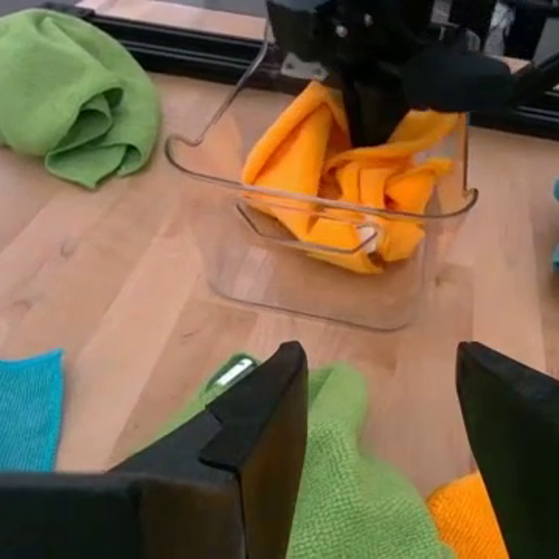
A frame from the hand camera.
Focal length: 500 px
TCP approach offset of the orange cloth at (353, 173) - 27.6 cm
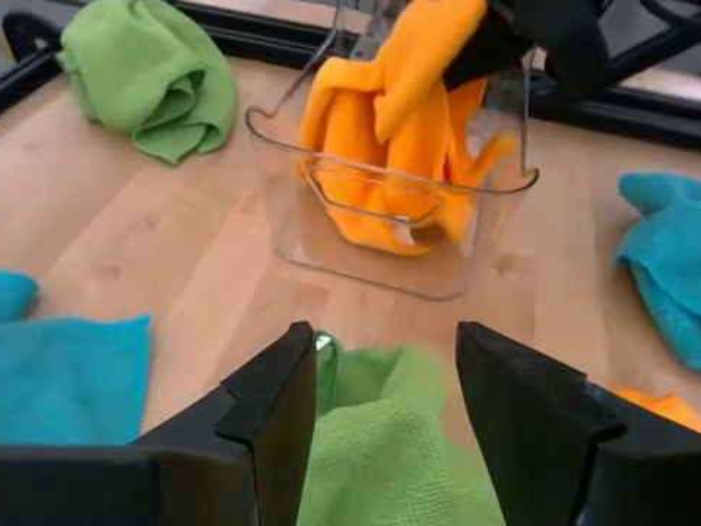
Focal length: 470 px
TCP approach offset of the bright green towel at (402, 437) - 4.5 cm
